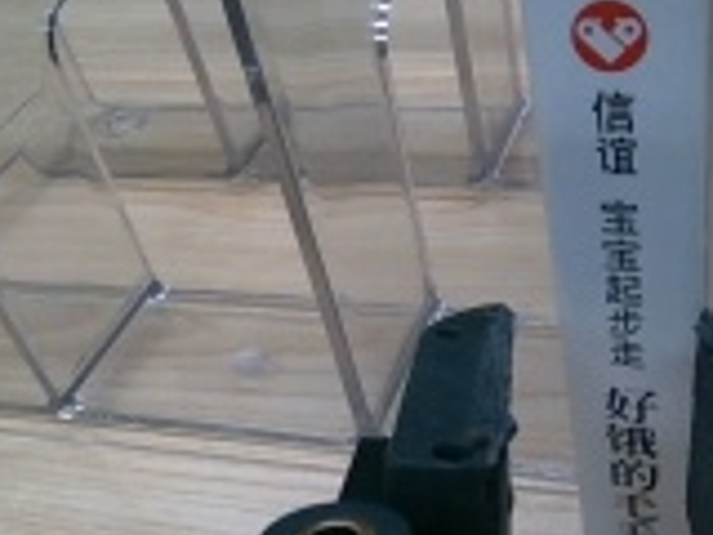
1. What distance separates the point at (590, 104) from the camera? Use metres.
roughly 0.081 metres
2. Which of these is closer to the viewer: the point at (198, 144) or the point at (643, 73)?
the point at (643, 73)
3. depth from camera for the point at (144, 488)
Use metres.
roughly 0.227 metres
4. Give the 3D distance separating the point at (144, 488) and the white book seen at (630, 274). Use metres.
roughly 0.163 metres
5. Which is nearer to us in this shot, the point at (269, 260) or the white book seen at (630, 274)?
the white book seen at (630, 274)
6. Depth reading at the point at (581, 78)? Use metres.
roughly 0.079 metres
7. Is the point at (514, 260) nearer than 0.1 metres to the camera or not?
no
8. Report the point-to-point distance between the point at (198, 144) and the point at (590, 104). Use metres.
roughly 0.266 metres
